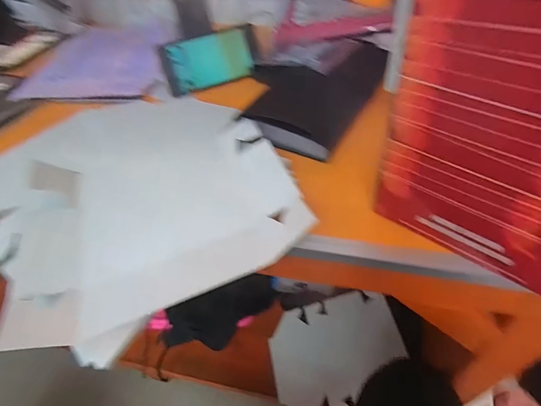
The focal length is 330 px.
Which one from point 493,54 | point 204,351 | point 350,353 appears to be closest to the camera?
point 493,54

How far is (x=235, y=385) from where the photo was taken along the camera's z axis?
40.93 inches

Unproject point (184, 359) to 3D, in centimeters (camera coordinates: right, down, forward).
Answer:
(-25.9, 47.0, 101.0)

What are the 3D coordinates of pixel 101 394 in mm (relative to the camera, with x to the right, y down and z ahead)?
(-475, 539, 951)

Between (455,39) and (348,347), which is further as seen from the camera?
(348,347)

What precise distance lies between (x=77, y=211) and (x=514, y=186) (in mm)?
414

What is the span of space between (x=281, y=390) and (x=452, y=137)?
85.3 cm

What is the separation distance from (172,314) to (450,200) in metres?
0.885

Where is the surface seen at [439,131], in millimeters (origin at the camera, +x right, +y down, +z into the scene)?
(130, -55, 253)

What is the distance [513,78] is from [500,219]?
4.31 inches

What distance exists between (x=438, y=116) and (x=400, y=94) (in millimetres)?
33

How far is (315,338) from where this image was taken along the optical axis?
93.6cm

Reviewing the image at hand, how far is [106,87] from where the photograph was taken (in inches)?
22.41

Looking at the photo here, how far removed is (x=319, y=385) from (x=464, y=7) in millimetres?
921

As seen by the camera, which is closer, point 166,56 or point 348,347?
point 166,56

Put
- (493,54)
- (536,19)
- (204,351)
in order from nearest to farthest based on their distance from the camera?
1. (536,19)
2. (493,54)
3. (204,351)

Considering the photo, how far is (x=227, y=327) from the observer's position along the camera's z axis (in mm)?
1012

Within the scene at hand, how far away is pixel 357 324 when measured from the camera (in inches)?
36.53

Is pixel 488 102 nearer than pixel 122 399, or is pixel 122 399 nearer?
pixel 488 102

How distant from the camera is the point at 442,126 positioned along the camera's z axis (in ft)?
0.818

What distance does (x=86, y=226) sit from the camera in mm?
371

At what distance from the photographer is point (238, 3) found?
0.708m

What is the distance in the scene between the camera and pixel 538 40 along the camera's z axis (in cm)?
18.4
